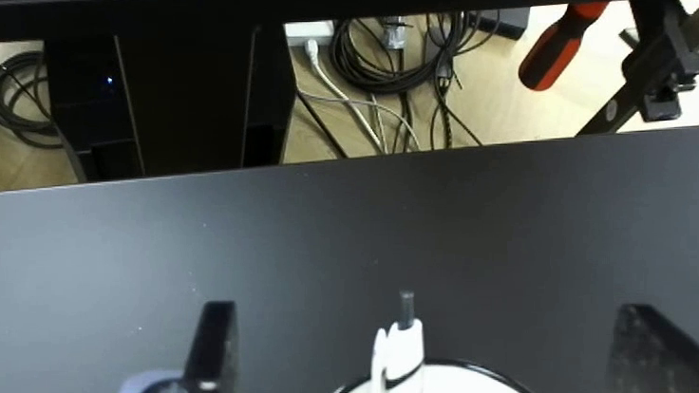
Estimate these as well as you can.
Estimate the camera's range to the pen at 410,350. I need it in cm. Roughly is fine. Approx. 19 cm.
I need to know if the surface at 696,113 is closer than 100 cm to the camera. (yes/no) No.
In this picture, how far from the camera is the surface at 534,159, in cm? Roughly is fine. Approx. 34 cm.
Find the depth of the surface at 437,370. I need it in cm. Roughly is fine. Approx. 20 cm.
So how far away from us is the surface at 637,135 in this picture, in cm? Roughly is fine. Approx. 36 cm.
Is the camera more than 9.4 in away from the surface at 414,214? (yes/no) Yes.
